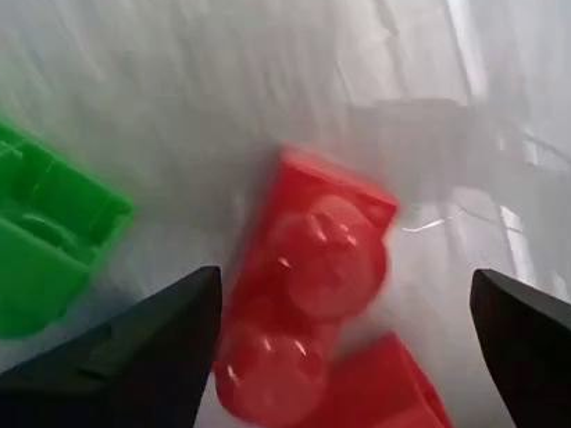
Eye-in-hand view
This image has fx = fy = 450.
depth from camera for the red block at x=309, y=274
Answer in centimetres. Roughly 9.8 centimetres
What's the camera depth reading for point x=361, y=88, in centimetres? Roughly 12.1 centimetres
What's the camera depth reading for point x=299, y=22, in centimetres? Roughly 11.5 centimetres
What's the depth of point x=150, y=198 in this frame, in centimetres? Roughly 13.1 centimetres
Tell me the distance from the viewpoint to point x=534, y=425. Answer in centimetres. Roughly 8.6 centimetres
